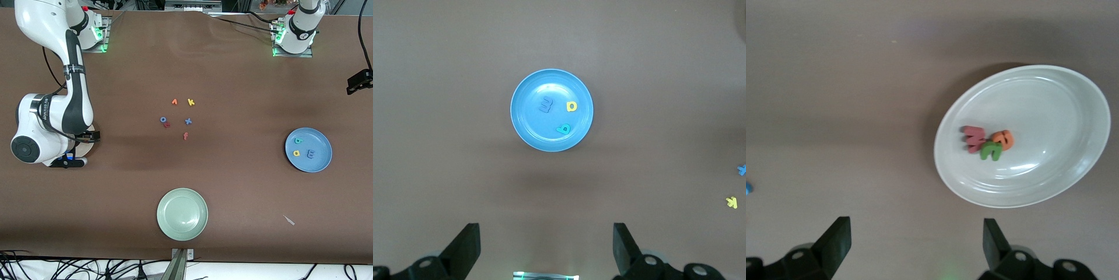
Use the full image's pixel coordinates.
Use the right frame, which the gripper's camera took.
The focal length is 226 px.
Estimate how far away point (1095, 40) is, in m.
0.220
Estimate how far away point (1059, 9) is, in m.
0.206
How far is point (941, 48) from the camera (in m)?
0.225
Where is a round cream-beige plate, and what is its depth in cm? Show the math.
Pixel: (1049, 105)
Edge pixels: (941, 177), (1103, 95)
Size in pixels = √((1103 − 941)² + (177 − 95)²) = 182 px
True size ≈ 19.5 cm
Depth = focal length × true size / size in pixels = 226 × 19.5 / 182 = 24.2 cm
